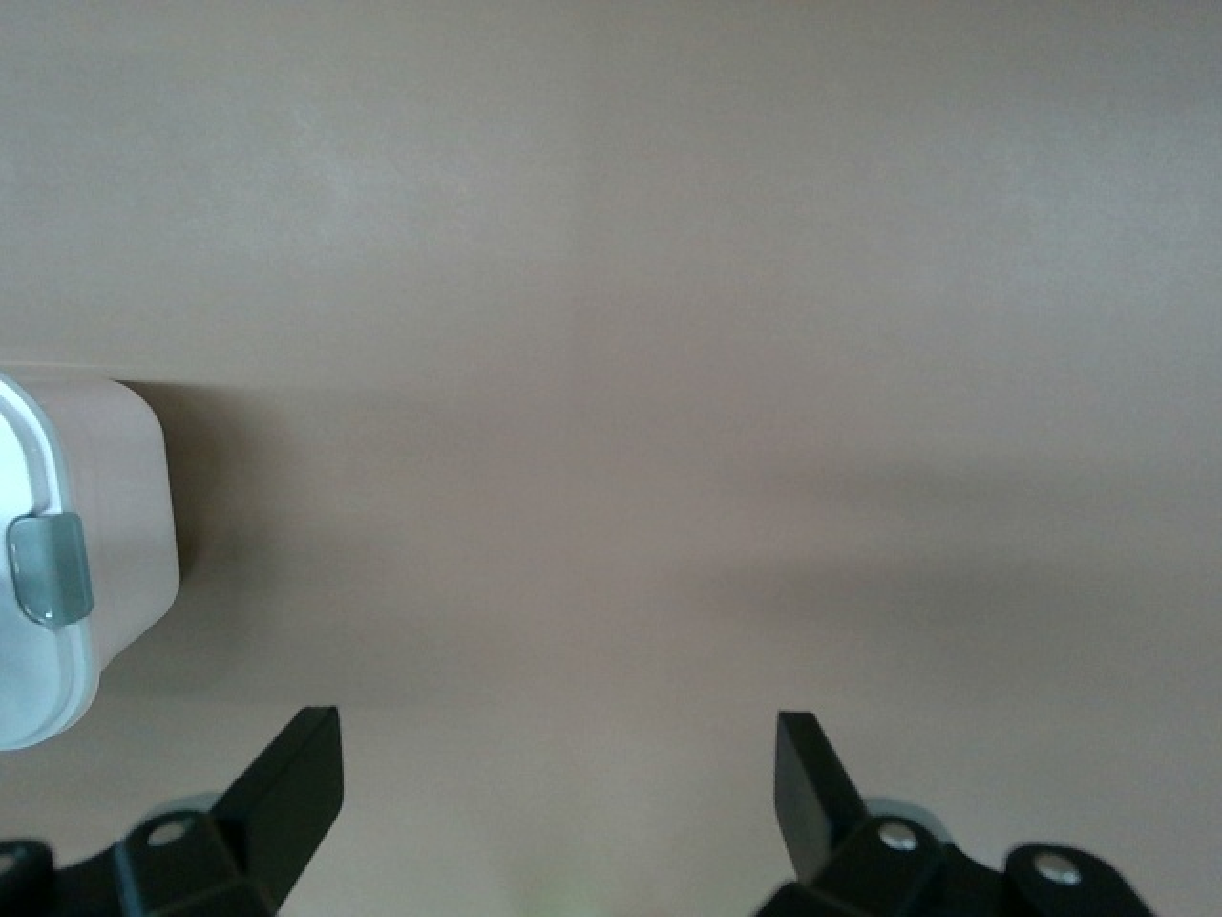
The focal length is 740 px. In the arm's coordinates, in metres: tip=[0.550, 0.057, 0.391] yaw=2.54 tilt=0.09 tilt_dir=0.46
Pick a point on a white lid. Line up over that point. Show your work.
White lid: pixel (48, 667)
Going straight down, the gripper lands at: (618, 441)
Gap right in the image ≈ -0.333 m
Gap up in the image ≈ -0.107 m
Image right, in the arm's axes = (cos(yaw), sin(yaw)) = (cos(2.54), sin(2.54)) = (-0.824, 0.566)
Image up, in the arm's axes = (-sin(yaw), cos(yaw)) = (-0.566, -0.824)
Move = gap right * image right + gap up * image up = -0.333 * (-0.824, 0.566) + (-0.107) * (-0.566, -0.824) = (0.335, -0.100) m
Goal = tip + move = (0.550, 0.057) + (0.335, -0.100) = (0.885, -0.043) m
Distance to move = sqrt(0.335^2 + (-0.100)^2) = 0.350 m
Lined up before the move (within 0.02 m)? 0.350 >= 0.02, so no
